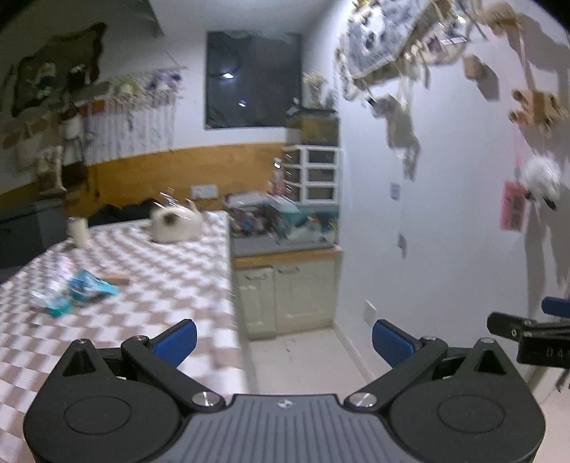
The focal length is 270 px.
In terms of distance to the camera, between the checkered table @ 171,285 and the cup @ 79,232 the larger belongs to the cup.
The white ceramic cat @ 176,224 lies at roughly seventy-three centimetres from the camera.
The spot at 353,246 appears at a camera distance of one hundred twenty-four centimetres.
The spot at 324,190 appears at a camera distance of one hundred thirty centimetres.
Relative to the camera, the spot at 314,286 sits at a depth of one hundred forty-three centimetres.
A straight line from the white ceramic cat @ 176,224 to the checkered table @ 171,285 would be thirty centimetres long.
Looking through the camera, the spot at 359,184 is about one hundred twelve centimetres away.
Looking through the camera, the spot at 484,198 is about forty-nine centimetres away.
